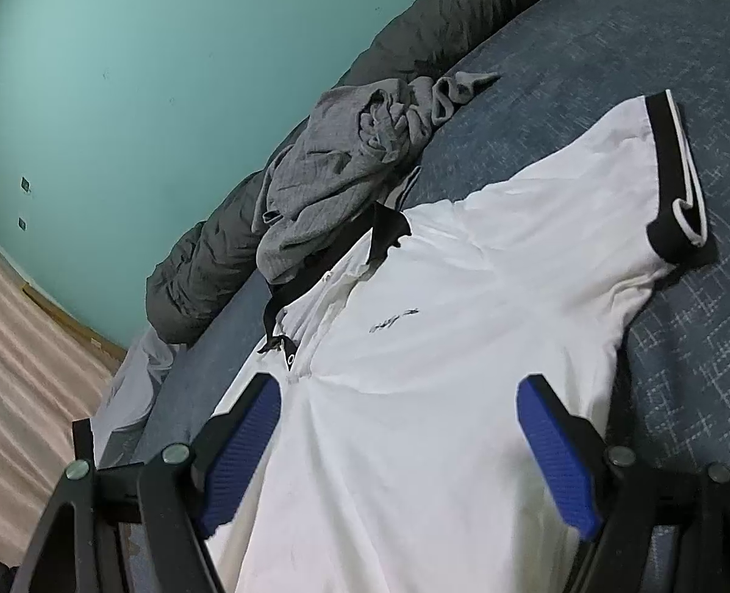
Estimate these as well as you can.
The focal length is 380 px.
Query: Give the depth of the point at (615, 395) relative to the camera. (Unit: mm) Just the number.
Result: 128
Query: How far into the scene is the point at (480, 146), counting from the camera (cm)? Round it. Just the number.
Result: 38
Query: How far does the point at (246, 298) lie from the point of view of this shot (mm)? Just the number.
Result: 856
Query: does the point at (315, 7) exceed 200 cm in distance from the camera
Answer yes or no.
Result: No.
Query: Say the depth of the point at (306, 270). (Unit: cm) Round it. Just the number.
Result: 51
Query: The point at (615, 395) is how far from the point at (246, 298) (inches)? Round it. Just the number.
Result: 32
